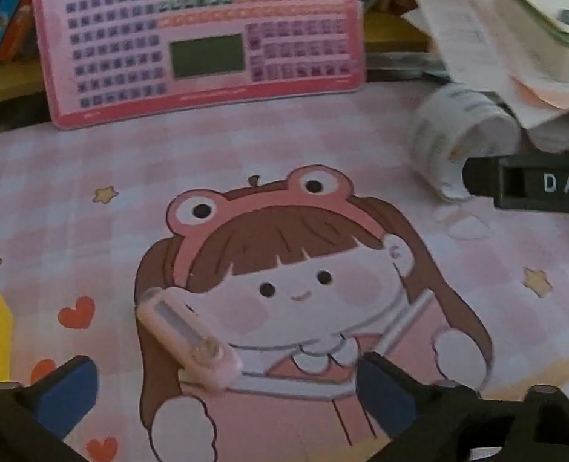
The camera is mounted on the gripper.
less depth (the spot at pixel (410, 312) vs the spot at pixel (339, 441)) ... The spot at pixel (339, 441).
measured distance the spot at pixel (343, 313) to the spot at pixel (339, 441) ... 79 millimeters.
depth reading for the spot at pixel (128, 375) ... 229 millimeters.
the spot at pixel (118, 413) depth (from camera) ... 213 millimeters.
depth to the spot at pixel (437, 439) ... 74 millimeters.
